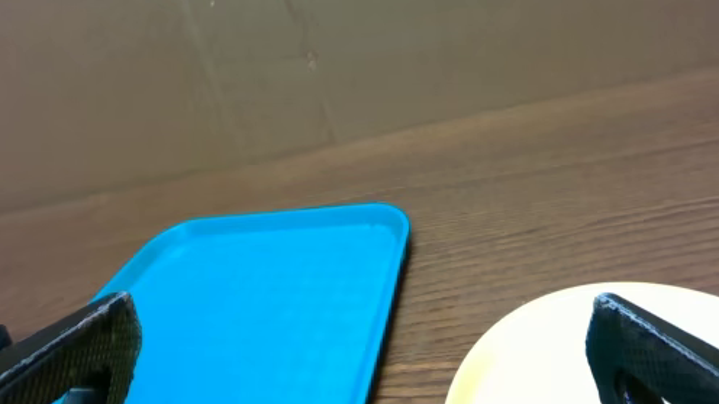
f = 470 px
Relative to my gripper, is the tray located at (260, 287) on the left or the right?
Left.
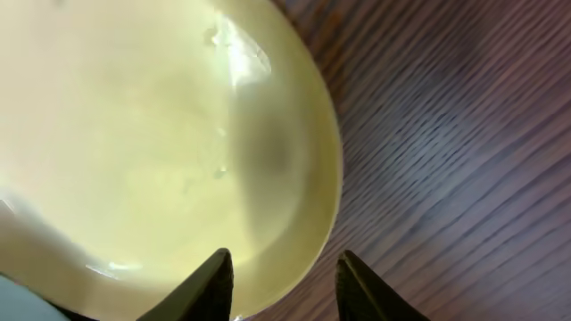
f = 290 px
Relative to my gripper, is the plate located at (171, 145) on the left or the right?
Left.
